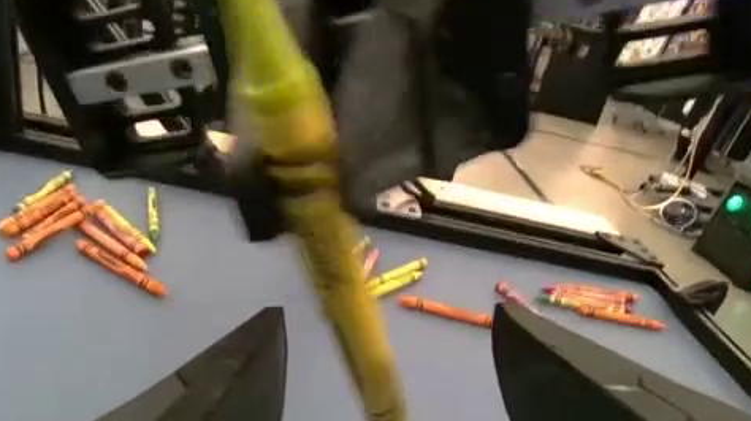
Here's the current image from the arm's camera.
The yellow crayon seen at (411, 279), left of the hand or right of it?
right

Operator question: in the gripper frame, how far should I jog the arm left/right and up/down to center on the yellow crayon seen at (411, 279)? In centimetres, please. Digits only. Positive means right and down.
5.6, 13.8

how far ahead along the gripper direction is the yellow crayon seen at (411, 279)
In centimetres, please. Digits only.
33.7

